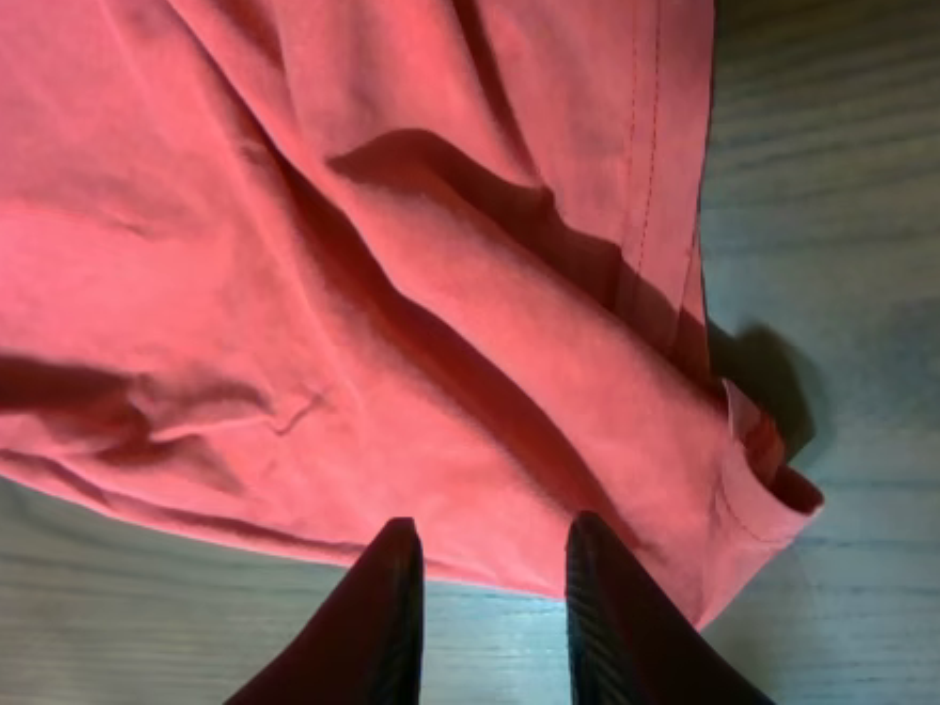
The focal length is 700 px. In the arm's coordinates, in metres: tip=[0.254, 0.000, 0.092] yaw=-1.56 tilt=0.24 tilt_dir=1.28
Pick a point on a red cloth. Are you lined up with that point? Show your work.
Red cloth: at (255, 248)
Spot straight below the gripper: (574, 327)
Gap right in the image ≈ -0.100 m
Gap up in the image ≈ 0.011 m
Image right, in the arm's axes = (cos(yaw), sin(yaw)) = (cos(-1.56), sin(-1.56)) = (0.011, -1.000)
Image up, in the arm's axes = (-sin(yaw), cos(yaw)) = (1.000, 0.011)
Move = gap right · image right + gap up · image up = -0.100 · (0.011, -1.000) + 0.011 · (1.000, 0.011) = (0.010, 0.100) m
New position = tip + move = (0.254, 0.000) + (0.010, 0.100) = (0.264, 0.100) m
Length of the move = √(0.010² + 0.100²) = 0.100 m
Lined up (within 0.02 m)? 0.100 ≥ 0.02, so no
